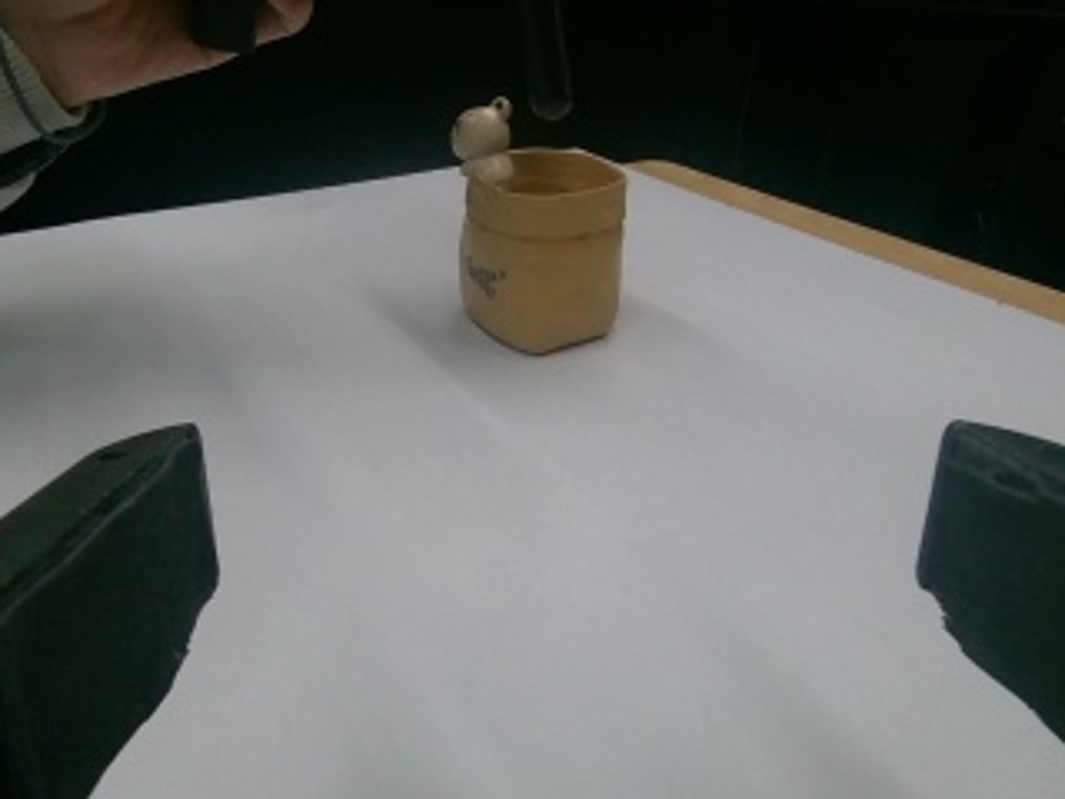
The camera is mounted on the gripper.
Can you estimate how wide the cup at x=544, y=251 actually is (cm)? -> 7.6 cm
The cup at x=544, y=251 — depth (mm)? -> 317 mm
